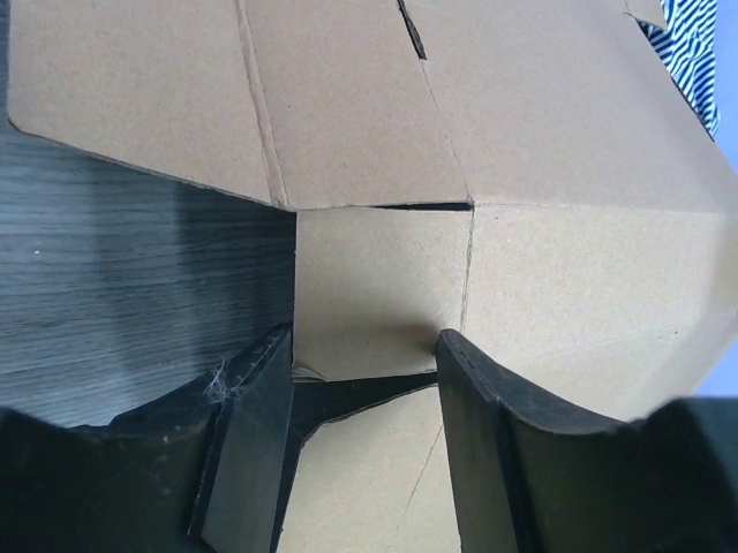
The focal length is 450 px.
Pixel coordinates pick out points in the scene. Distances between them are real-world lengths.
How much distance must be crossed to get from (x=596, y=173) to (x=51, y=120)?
0.193 m

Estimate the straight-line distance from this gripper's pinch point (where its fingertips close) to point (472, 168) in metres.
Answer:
0.066

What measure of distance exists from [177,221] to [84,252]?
0.035m

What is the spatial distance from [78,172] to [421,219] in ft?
0.394

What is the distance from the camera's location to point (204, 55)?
12.1cm

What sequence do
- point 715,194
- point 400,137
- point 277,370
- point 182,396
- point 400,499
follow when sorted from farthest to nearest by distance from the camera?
point 715,194, point 400,499, point 400,137, point 277,370, point 182,396

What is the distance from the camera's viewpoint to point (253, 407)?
0.094m

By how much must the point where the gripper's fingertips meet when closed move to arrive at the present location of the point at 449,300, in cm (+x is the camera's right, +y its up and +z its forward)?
(2.9, 1.0, 0.4)

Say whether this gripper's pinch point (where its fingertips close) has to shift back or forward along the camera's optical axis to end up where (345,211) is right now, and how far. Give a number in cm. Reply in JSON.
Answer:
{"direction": "back", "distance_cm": 2.4}

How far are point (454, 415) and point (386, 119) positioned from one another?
0.092 m

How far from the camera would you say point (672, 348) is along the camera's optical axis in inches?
10.37

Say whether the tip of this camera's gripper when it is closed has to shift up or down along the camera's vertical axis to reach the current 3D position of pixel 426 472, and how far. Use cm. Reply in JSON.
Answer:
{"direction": "down", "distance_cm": 6.6}

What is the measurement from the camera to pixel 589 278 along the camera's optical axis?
7.61 inches

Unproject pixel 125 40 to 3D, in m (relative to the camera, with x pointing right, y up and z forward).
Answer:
(-0.060, 0.059, 0.110)

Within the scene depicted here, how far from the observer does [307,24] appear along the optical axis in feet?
0.482

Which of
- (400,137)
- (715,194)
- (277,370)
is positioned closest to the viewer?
(277,370)

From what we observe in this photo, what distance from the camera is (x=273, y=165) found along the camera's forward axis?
118mm

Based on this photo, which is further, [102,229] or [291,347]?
[102,229]

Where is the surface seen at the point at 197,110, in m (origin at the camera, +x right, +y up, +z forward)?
(-0.043, 0.042, 0.113)

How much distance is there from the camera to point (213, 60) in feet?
0.402

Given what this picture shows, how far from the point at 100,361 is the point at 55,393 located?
0.017m

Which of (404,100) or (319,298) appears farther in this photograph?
(404,100)

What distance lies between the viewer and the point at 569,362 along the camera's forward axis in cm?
20.8

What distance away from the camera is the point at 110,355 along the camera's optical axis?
0.547 ft

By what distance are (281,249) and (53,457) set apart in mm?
175

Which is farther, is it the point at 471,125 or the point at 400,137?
the point at 471,125

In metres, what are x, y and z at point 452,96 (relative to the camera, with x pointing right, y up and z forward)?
(0.031, 0.068, 0.167)
